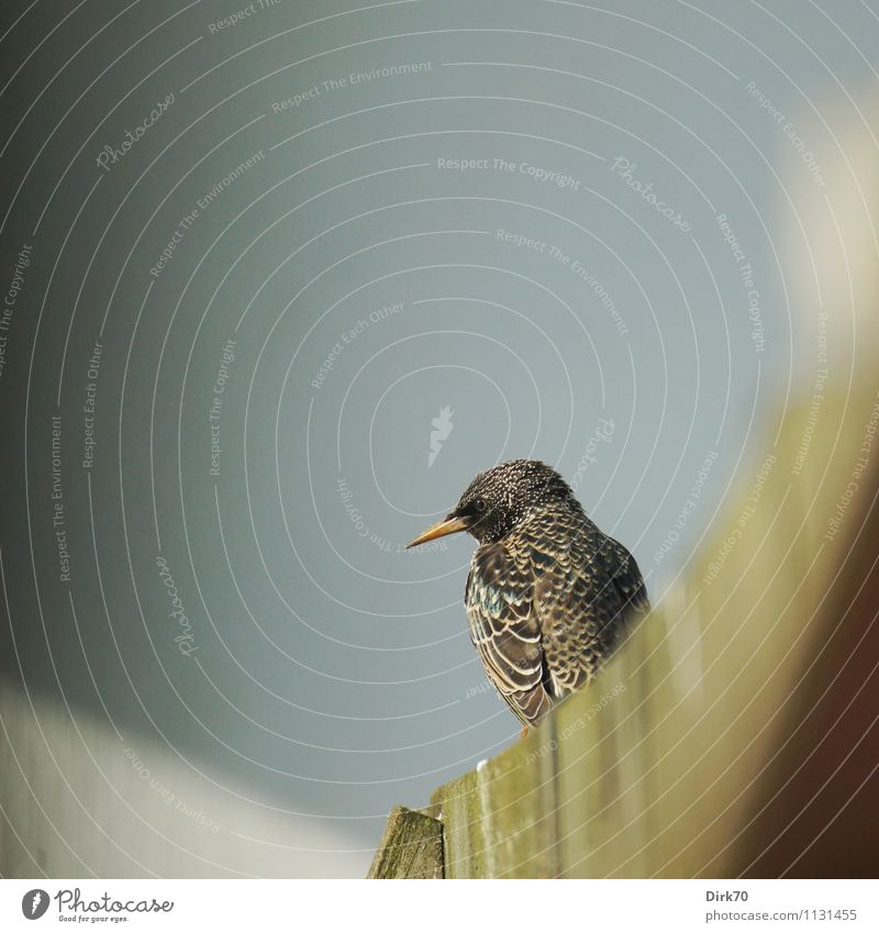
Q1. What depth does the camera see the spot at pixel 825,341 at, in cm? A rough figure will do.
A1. 81 centimetres

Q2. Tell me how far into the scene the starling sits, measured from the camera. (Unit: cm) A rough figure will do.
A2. 76 centimetres

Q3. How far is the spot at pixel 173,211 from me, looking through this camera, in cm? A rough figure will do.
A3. 86 centimetres

